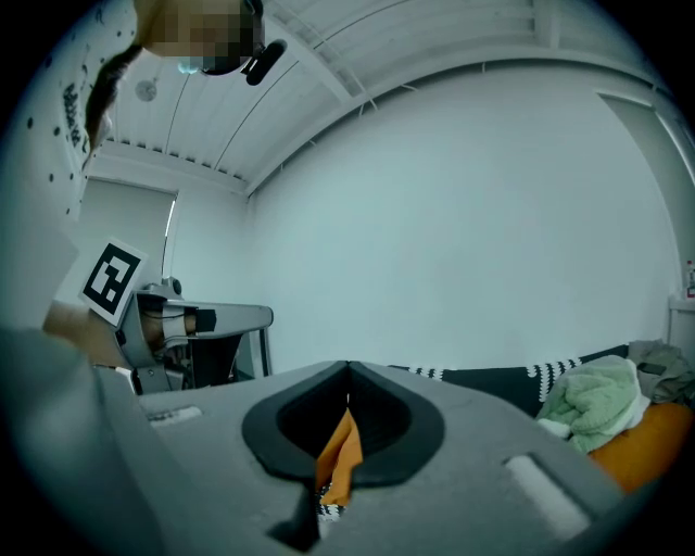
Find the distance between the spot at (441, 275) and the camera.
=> 75.1 cm from the camera.
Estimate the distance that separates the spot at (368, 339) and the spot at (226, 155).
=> The distance is about 257.5 cm.
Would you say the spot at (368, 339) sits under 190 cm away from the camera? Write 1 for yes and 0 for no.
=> 1
